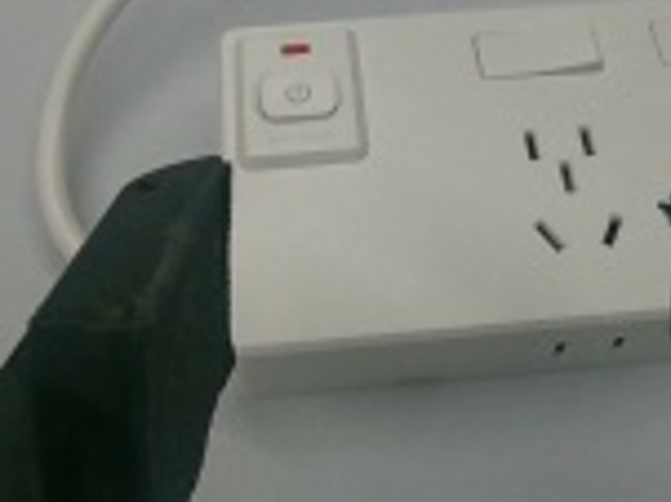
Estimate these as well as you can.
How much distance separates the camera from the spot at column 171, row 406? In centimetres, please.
7.9 cm.

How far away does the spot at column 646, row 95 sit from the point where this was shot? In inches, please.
8.8 in.

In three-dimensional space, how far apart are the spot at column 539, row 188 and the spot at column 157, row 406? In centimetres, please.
15.1 cm.

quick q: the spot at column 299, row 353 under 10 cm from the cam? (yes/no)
No.

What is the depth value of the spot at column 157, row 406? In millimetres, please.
76 mm.

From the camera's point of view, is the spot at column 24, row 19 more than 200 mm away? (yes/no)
Yes.

